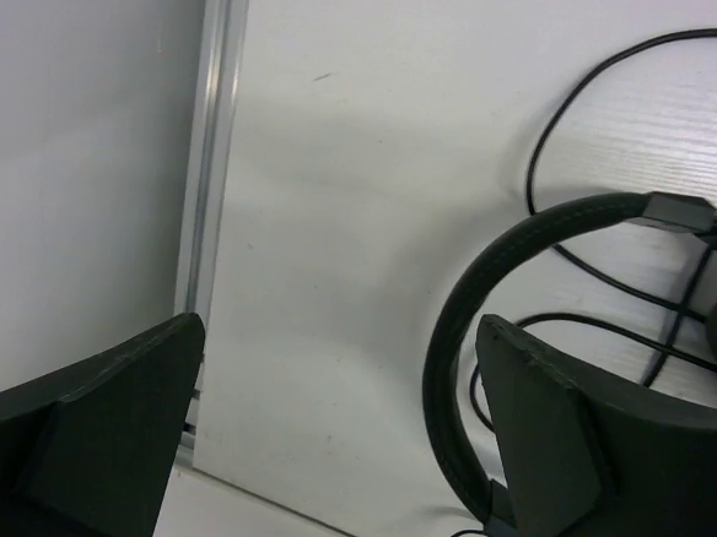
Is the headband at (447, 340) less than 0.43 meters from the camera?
yes
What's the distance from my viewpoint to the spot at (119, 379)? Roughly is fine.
That's 0.10 meters.
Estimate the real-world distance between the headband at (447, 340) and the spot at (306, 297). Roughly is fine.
About 0.11 meters apart.
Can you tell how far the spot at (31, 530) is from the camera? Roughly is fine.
Depth: 0.07 meters.
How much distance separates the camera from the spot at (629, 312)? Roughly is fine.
I'd say 0.23 meters.
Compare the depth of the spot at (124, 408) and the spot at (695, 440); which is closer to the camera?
The spot at (695, 440) is nearer.
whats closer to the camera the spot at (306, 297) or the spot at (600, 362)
the spot at (600, 362)
